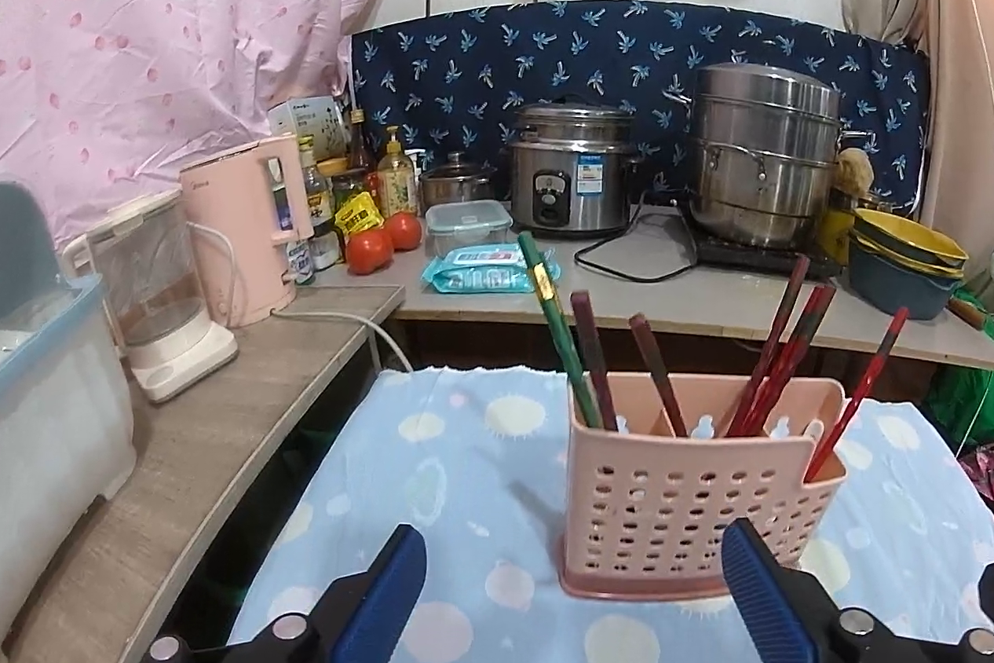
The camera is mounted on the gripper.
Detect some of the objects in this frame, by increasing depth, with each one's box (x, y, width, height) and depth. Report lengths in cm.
red chopstick: [570, 291, 48, 141], 19.8 cm
red chopstick: [629, 313, 60, 125], 21.5 cm
green chopstick: [517, 232, 85, 197], 26.1 cm
pink plastic basket: [560, 373, 286, 227], 26.9 cm
red chopstick: [743, 284, 92, 151], 27.4 cm
stainless steel steamer pot: [667, 64, 179, 183], 66.3 cm
blue wet wipes pack: [421, 243, 140, 51], 67.4 cm
red tomato: [345, 229, 48, 46], 74.1 cm
yellow plastic basin: [856, 209, 112, 61], 74.9 cm
clear plastic container: [425, 200, 88, 57], 75.8 cm
silver rice cooker: [510, 103, 126, 135], 79.2 cm
red tomato: [382, 211, 40, 40], 82.6 cm

